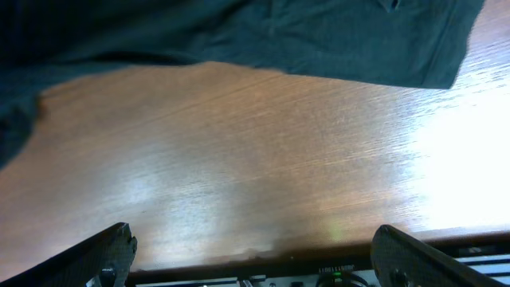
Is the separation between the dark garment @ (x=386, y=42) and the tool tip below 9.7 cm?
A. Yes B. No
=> B. No
